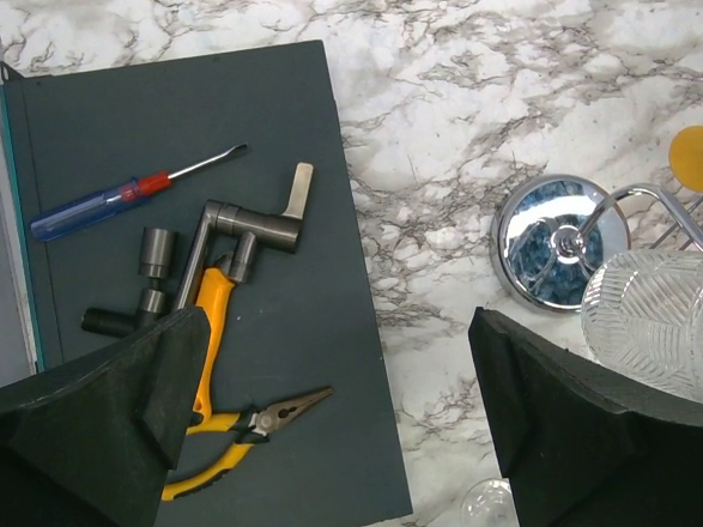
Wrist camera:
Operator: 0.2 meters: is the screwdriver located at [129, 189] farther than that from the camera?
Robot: yep
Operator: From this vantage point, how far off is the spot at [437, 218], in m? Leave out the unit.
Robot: 0.480
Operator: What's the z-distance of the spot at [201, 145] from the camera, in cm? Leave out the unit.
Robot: 42.0
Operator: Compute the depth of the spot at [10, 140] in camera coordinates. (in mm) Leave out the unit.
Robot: 408
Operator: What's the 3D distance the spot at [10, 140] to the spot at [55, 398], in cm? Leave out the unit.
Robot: 43.2
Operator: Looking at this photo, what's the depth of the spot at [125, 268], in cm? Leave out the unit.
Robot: 40.6
